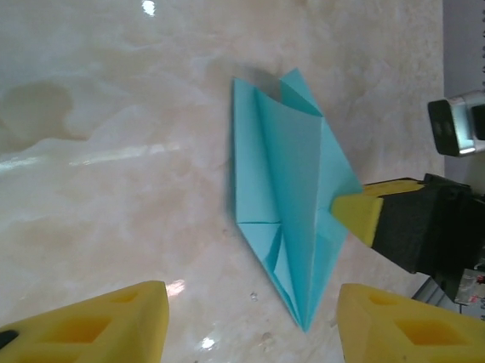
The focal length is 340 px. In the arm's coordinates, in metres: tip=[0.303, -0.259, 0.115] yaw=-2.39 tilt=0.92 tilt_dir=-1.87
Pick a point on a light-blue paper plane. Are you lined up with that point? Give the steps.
Light-blue paper plane: at (293, 168)
Spot straight below the gripper: (98, 241)
Gap right in the image ≈ 0.117 m
Gap up in the image ≈ 0.033 m
Image right, in the arm's axes = (cos(yaw), sin(yaw)) = (cos(-2.39), sin(-2.39)) = (-0.731, -0.683)
Image up, in the arm's axes = (-sin(yaw), cos(yaw)) = (0.683, -0.731)
Move = gap right × image right + gap up × image up = 0.117 × (-0.731, -0.683) + 0.033 × (0.683, -0.731) = (-0.063, -0.104) m
New position = tip + move = (0.303, -0.259) + (-0.063, -0.104) = (0.240, -0.363) m
Length of the move = √((-0.063)² + (-0.104)²) = 0.122 m
Lined up (within 0.02 m)? 0.122 ≥ 0.02, so no
